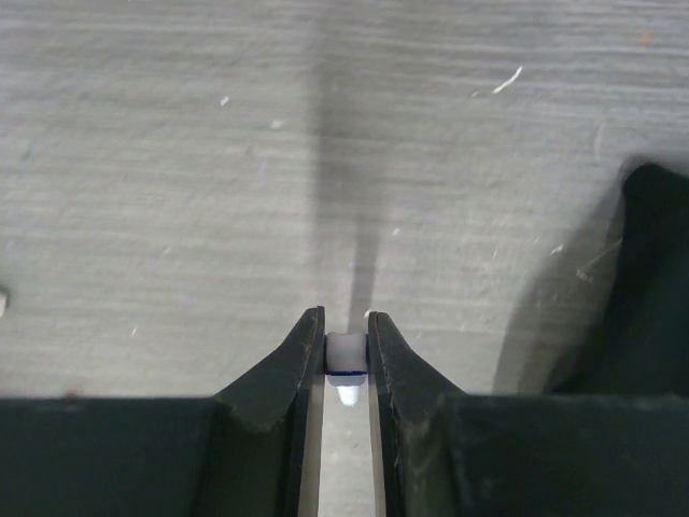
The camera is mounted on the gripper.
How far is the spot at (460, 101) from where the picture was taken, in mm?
About 174 mm.
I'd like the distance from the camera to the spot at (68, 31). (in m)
Around 0.174 m.
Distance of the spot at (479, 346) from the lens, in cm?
Somewhere near 21.6 cm.
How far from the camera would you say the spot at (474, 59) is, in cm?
Somewhere near 16.8 cm.
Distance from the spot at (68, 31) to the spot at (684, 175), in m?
Straight line: 0.241 m.
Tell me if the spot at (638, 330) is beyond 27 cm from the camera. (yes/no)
no
